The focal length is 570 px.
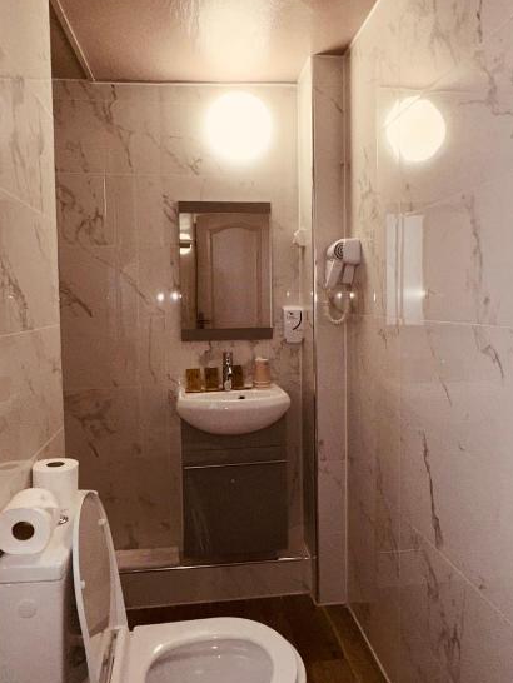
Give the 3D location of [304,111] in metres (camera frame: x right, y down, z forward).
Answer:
(0.23, -1.08, 2.67)

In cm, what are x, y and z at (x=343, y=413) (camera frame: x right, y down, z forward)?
(40, 33, 263)

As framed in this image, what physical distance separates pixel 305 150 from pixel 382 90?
2.12ft

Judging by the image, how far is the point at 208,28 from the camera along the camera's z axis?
2217 mm

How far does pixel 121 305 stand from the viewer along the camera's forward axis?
110 inches

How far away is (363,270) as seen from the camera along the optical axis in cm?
234

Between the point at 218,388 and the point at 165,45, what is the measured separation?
5.07ft

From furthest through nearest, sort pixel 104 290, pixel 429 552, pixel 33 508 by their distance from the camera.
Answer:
pixel 104 290
pixel 429 552
pixel 33 508

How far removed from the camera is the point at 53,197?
6.01 feet

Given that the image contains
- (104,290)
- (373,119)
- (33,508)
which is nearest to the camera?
(33,508)

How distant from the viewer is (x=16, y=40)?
146 centimetres

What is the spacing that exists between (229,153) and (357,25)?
85 centimetres

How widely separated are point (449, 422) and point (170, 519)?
1.78 meters

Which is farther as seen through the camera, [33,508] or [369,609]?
[369,609]

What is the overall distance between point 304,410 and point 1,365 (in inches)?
71.2

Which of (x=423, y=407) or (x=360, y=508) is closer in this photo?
(x=423, y=407)

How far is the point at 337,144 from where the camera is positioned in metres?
2.54

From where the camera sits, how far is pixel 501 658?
1350 mm

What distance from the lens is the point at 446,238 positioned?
5.18 ft

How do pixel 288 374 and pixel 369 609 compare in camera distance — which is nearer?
pixel 369 609

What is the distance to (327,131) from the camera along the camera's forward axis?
2.53 metres

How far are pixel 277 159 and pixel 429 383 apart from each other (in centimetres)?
161

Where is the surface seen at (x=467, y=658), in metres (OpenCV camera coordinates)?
(0.55, 0.82, 1.51)
